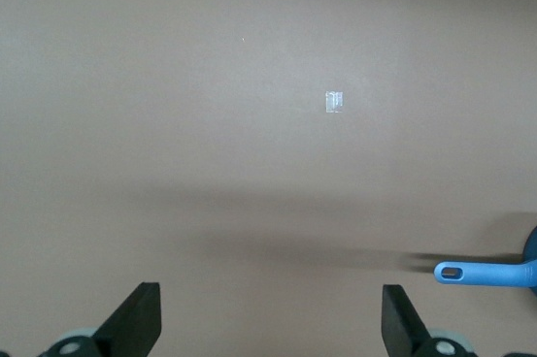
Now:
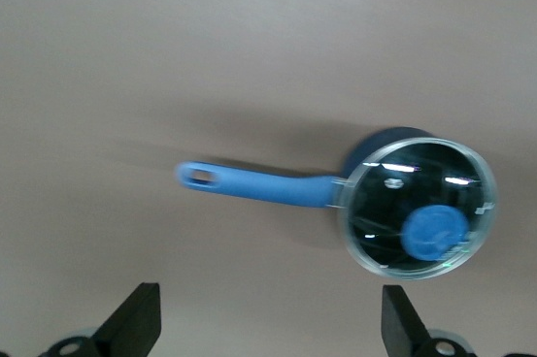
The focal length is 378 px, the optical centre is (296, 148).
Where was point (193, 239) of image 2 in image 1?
hidden
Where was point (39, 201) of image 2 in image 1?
[279, 309]
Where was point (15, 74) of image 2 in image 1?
[266, 207]
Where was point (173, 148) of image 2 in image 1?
[387, 251]
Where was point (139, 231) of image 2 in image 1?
[361, 326]
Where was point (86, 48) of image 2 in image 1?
[321, 181]
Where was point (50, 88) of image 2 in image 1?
[292, 215]
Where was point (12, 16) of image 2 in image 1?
[267, 165]
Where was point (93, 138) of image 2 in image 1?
[324, 250]
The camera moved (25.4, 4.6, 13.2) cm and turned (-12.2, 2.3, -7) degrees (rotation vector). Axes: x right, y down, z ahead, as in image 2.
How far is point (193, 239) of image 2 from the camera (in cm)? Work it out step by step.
In image 1: hidden, so can't triangulate
Depth by eye ~ 49.8 cm
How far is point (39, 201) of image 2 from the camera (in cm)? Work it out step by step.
In image 1: (279, 309)
Lens distortion: small
Corrected for the turn = (279, 309) rotated by (12.2, -2.3, 7) degrees = (252, 217)
Shift in x = 252 - 39 = 213 px
Pixels from centre = 252 - 296 = -44 px
Depth = (focal length * move right - pixels from centre * move ahead) / shift = (378 * 25.4 - (-44) * 13.2) / 213 = (9601.2 - (-580.8)) / 213 = 10182 / 213 = 47.8 cm
